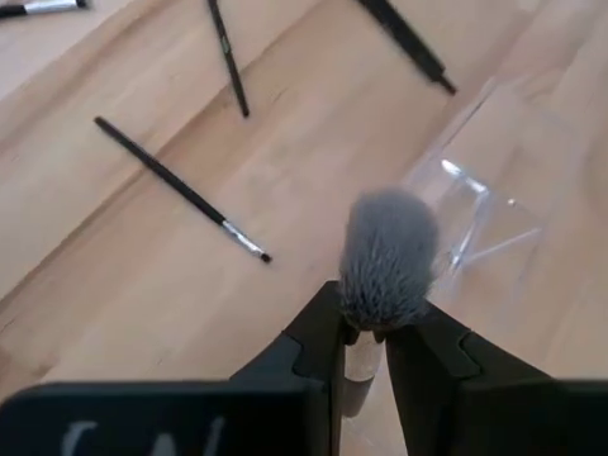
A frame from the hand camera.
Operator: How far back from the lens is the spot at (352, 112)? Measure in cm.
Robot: 28.3
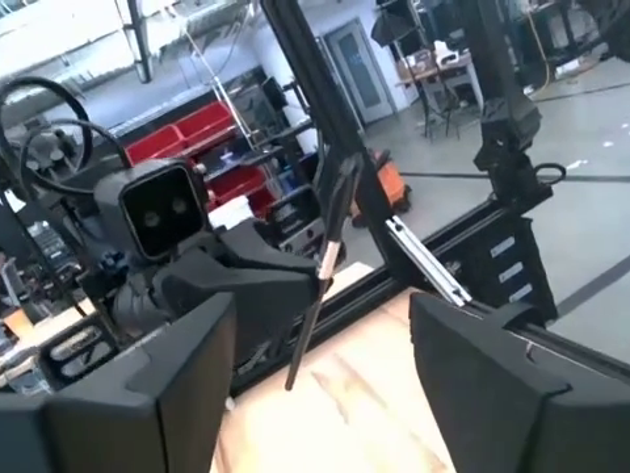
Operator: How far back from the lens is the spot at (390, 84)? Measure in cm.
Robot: 484.7
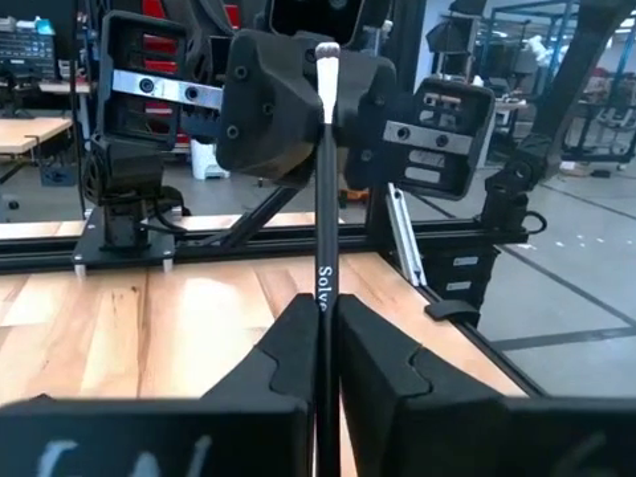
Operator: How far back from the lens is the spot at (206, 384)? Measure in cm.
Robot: 36.3
